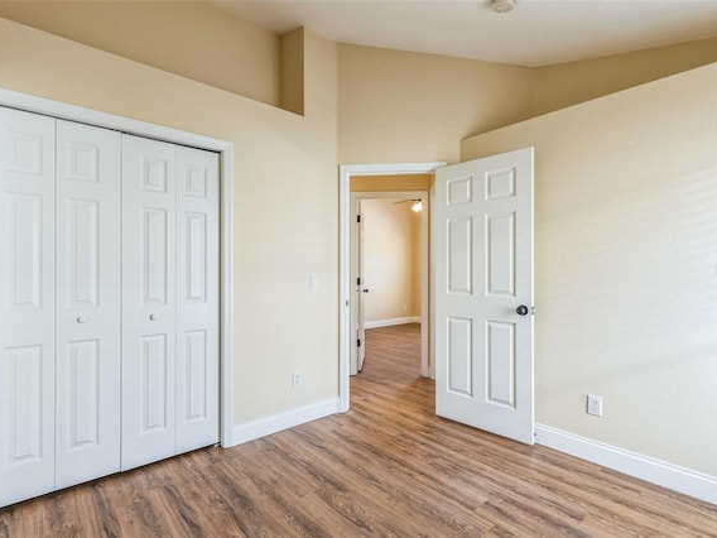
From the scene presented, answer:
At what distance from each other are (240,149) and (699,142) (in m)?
2.76

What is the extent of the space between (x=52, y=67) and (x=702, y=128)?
3451 millimetres

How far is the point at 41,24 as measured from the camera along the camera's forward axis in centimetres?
220

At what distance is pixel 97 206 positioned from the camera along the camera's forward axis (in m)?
2.27

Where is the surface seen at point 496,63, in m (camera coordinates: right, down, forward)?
(1.16, -1.72, 3.38)

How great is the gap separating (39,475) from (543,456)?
2.94 meters

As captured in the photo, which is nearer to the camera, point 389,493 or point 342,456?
point 389,493

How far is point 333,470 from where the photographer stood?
2466 mm

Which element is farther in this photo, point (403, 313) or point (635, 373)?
point (403, 313)

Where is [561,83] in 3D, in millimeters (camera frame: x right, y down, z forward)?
(1662, -1517, 3318)

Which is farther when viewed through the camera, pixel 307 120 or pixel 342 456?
pixel 307 120

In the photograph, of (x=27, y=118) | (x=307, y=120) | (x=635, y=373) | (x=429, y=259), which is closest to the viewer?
(x=27, y=118)

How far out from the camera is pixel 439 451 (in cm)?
273

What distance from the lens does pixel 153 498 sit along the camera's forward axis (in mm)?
2155

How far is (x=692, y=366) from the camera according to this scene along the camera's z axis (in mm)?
2217

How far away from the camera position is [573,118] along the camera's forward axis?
8.80 ft

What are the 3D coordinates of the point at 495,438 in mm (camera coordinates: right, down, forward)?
(994, 1234, 2934)

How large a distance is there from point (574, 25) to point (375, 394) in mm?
3364

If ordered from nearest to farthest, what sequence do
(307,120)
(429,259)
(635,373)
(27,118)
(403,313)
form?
1. (27,118)
2. (635,373)
3. (307,120)
4. (429,259)
5. (403,313)

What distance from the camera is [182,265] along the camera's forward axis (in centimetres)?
263

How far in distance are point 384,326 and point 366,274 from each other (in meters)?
1.13

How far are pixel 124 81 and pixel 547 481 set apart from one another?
3.38 metres

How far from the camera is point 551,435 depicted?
2774 millimetres
